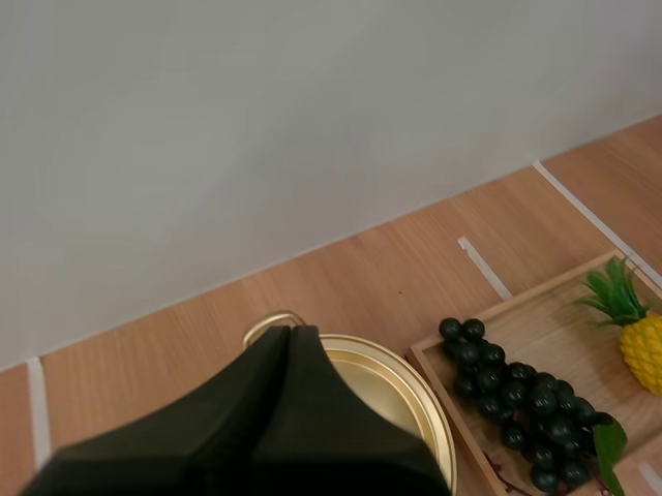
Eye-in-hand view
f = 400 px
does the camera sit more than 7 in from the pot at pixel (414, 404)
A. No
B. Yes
B
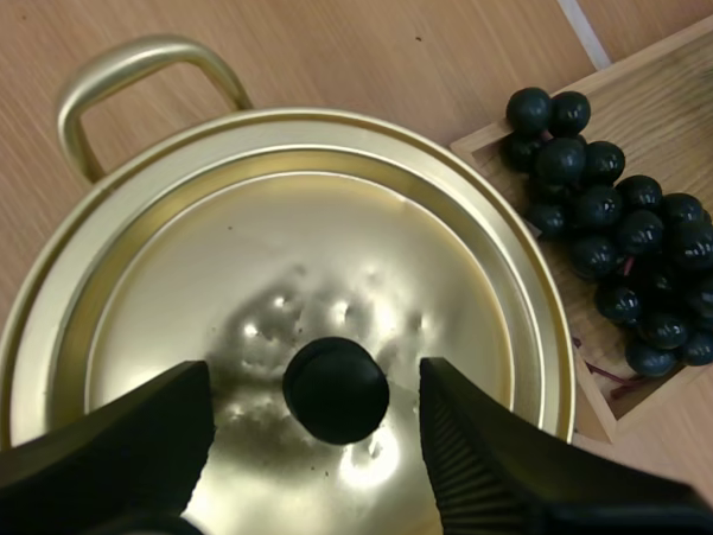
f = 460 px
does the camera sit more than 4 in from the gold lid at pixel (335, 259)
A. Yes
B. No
A
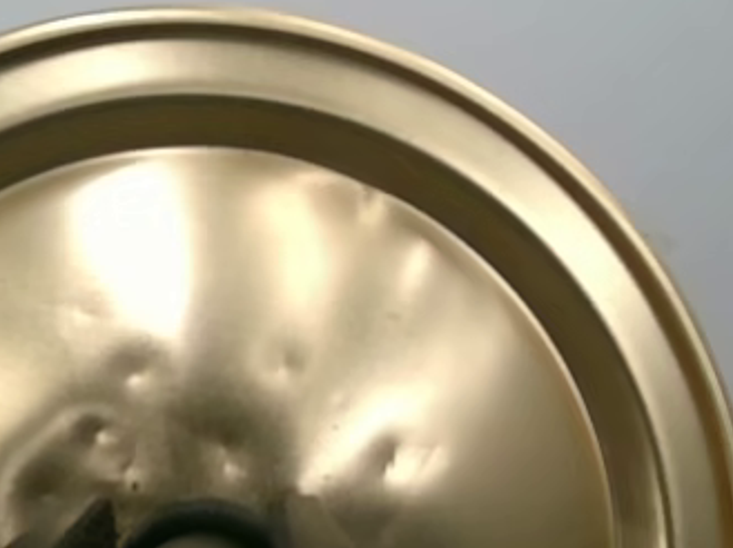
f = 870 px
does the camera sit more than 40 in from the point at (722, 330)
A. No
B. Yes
A
